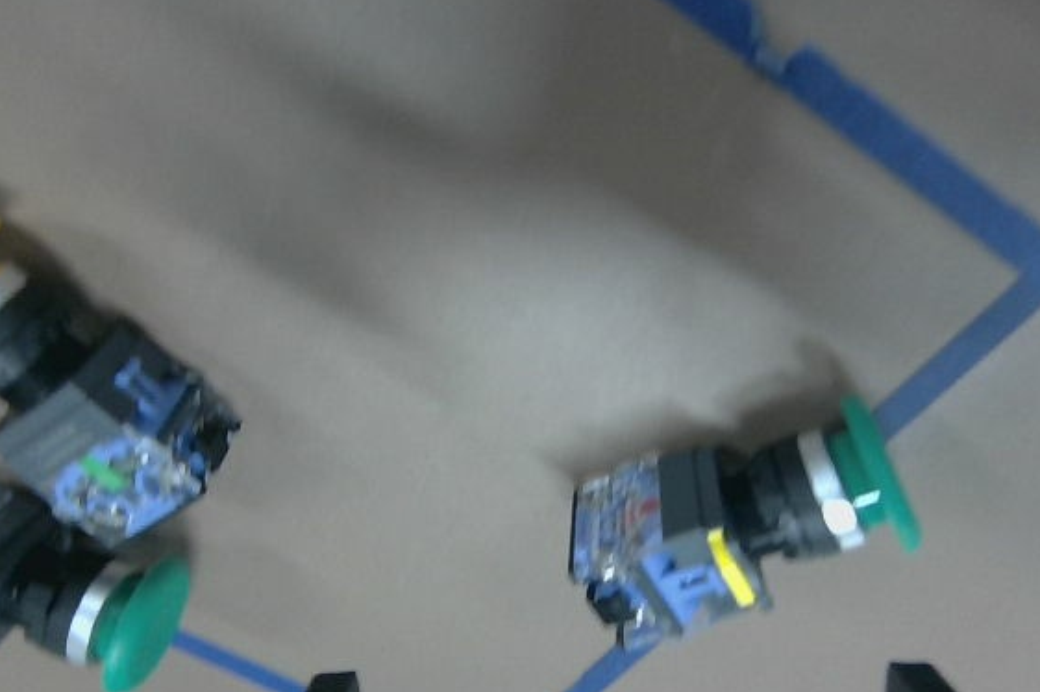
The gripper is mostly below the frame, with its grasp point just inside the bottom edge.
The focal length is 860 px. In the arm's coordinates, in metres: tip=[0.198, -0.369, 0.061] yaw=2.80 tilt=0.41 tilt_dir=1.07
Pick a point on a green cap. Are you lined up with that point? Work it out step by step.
Green cap: pixel (859, 454)
Where the gripper would land: (615, 465)
Offset right in the picture ≈ 0.054 m
Offset up in the picture ≈ 0.018 m
Picture right, in the arm's axes = (cos(yaw), sin(yaw)) = (cos(2.80), sin(2.80)) = (-0.942, 0.335)
Picture up, in the arm's axes = (-sin(yaw), cos(yaw)) = (-0.335, -0.942)
Move = offset right × picture right + offset up × picture up = 0.054 × (-0.942, 0.335) + 0.018 × (-0.335, -0.942) = (-0.057, 0.001) m
Target = tip + move = (0.198, -0.369) + (-0.057, 0.001) = (0.141, -0.368) m
Length of the move = √((-0.057)² + 0.001²) = 0.057 m
Lined up (within 0.02 m)? 0.057 ≥ 0.02, so no
